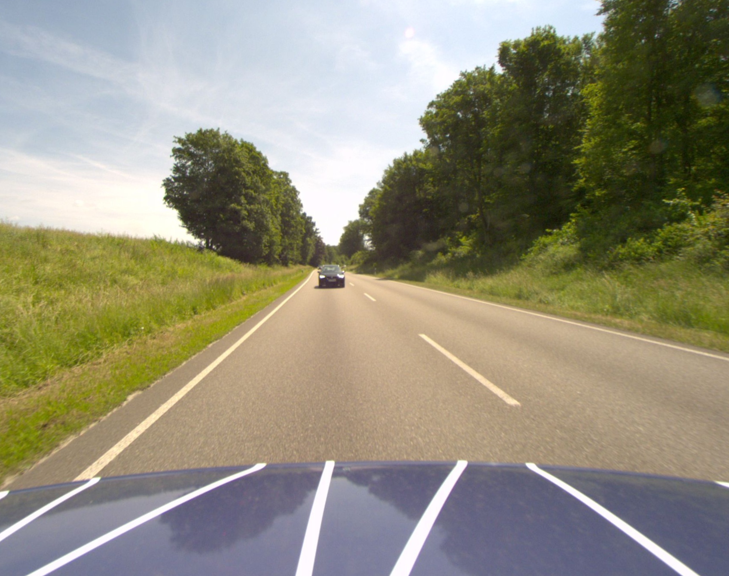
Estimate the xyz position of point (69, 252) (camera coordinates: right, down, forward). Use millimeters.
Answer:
(-13112, -1550, 16148)

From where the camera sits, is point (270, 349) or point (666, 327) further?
point (666, 327)

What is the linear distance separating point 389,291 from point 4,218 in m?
18.5

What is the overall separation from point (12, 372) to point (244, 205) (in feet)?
119

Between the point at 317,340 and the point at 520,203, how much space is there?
31910 mm

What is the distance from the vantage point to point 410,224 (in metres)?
67.4

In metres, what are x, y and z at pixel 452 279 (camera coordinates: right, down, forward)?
(5.74, -0.61, 26.89)

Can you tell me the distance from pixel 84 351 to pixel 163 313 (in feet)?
11.3

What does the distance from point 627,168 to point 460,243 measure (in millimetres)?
26433

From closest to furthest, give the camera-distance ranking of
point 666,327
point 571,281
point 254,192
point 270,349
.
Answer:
point 270,349 < point 666,327 < point 571,281 < point 254,192

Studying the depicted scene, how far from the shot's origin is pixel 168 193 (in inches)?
1529

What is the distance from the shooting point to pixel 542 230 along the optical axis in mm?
32575

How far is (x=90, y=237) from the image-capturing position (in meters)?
21.8

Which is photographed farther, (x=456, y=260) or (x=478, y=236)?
(x=478, y=236)

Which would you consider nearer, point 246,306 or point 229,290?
point 246,306

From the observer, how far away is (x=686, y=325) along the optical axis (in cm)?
964

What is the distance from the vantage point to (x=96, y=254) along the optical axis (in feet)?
55.8

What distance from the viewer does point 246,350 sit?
7715mm

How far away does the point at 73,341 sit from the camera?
274 inches

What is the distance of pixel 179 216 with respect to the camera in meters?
39.3

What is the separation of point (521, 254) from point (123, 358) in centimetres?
2496

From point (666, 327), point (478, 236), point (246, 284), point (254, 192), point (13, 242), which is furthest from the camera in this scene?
point (478, 236)

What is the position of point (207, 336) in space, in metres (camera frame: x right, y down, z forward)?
(-3.79, 1.14, 9.12)
